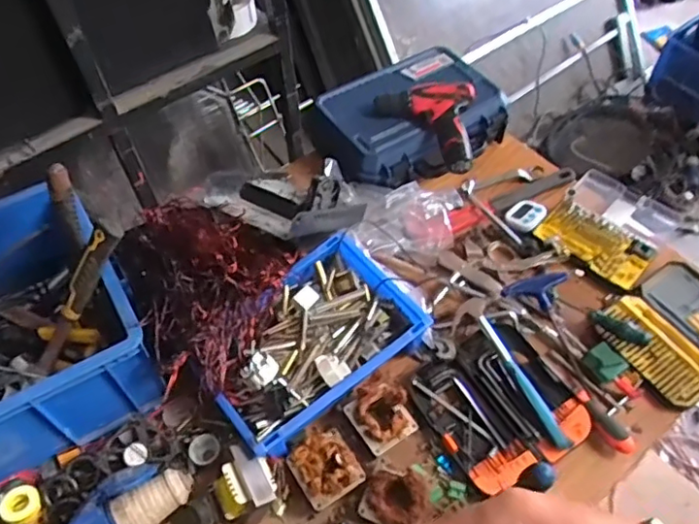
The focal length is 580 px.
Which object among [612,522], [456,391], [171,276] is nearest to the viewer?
[612,522]

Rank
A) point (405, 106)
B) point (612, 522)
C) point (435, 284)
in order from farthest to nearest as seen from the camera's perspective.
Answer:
point (405, 106), point (435, 284), point (612, 522)

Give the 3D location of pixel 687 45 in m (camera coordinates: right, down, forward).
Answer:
(1.325, -0.850, 2.264)

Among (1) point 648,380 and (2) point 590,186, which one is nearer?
(1) point 648,380

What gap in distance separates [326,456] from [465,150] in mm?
577

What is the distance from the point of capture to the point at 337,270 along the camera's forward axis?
92.4 cm

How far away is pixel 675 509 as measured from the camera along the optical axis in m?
1.52

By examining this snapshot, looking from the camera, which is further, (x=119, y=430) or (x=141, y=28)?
(x=141, y=28)

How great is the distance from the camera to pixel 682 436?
65.30 inches

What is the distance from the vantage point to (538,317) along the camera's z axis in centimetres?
97.0

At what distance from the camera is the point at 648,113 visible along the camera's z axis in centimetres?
240.0

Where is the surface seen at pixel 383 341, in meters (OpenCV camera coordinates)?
(0.052, 0.120, 0.885)

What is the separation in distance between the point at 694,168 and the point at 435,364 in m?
2.02

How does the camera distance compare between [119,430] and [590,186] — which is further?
[590,186]

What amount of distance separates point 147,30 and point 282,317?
623mm

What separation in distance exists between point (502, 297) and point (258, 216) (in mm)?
431

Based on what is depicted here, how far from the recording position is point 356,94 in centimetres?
112.6

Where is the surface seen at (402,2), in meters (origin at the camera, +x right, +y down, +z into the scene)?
(0.174, -0.853, 1.913)

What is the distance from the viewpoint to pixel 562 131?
239.4 centimetres

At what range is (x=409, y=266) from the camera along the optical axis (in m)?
1.02

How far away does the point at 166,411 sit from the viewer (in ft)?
2.85

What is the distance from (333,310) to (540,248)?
0.41 meters

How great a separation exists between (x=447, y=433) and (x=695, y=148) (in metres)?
2.10
